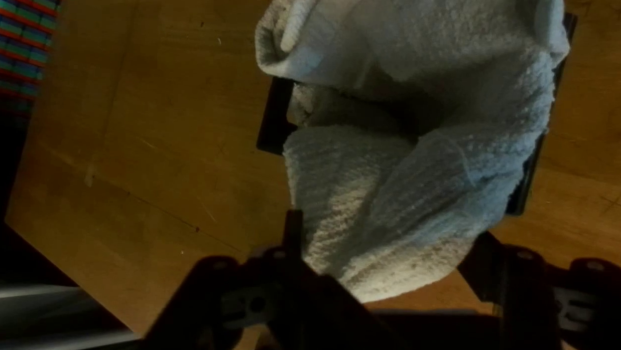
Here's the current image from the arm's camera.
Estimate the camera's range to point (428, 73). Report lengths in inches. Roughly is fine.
Around 6 inches.
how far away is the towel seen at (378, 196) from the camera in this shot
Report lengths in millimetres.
Its depth is about 145 millimetres.
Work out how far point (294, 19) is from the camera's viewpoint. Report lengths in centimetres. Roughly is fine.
It's about 16 centimetres away.
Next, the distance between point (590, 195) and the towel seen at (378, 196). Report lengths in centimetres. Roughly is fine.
Best guess: 18 centimetres.
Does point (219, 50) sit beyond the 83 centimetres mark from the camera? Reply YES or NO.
NO
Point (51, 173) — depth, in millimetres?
Depth: 573 millimetres.
